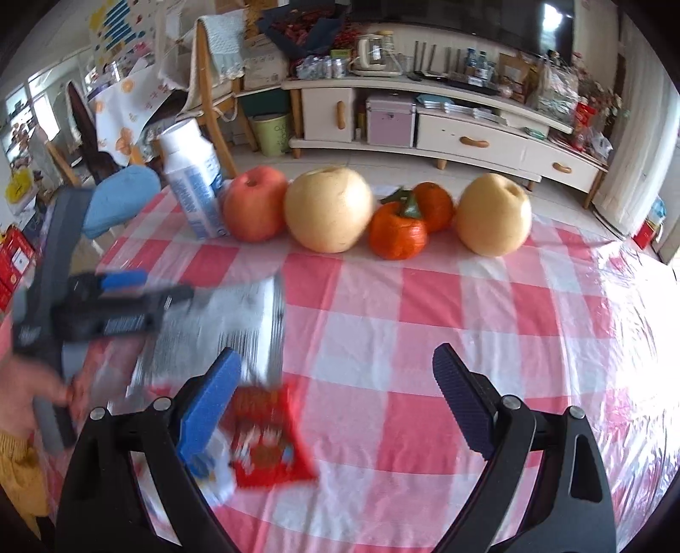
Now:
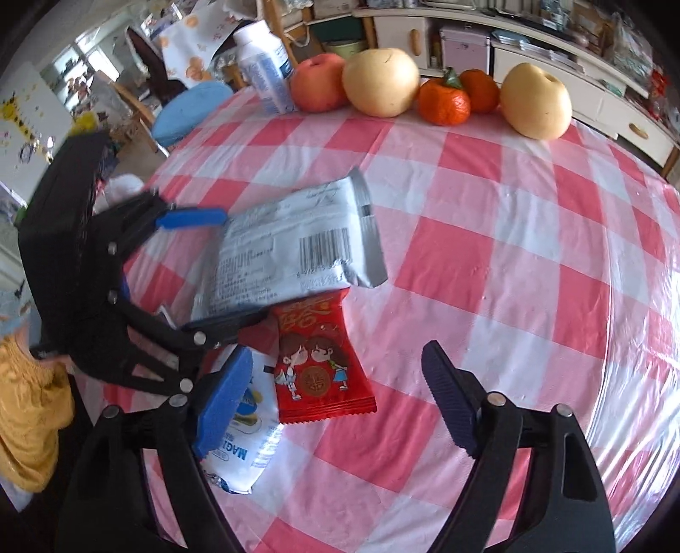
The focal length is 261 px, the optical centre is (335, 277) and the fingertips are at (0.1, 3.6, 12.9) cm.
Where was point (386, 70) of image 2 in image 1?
[338, 204]
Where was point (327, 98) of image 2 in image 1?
[266, 227]
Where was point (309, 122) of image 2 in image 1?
[245, 255]
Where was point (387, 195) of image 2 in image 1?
[350, 369]
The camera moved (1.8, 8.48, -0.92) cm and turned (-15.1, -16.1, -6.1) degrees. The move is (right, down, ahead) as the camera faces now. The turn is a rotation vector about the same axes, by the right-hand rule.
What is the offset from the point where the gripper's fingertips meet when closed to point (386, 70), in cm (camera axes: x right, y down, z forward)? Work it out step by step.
Match in image 1: (338, 204)
Lens distortion: too large to triangulate
Depth by eye ≈ 18.0 cm
Right of the camera ≈ 4.6 cm
Down from the camera ≈ -19.0 cm
From the fingertips = (right, down, depth) - fingertips = (4.6, -19.0, 18.0) - (0.1, 3.6, 12.9) = (4.5, -22.6, 5.1) cm
Would the fingertips close on that exact spot? no
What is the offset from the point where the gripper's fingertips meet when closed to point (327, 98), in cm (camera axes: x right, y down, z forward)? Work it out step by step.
Match in image 1: (266, 227)
Lens distortion: too large to triangulate
Depth by eye ≈ 24.0 cm
Right of the camera ≈ -0.9 cm
Down from the camera ≈ -19.9 cm
From the fingertips = (right, down, depth) - fingertips = (-0.9, -19.9, 24.0) - (0.1, 3.6, 12.9) = (-1.0, -23.5, 11.1) cm
Would the fingertips close on that exact spot? no
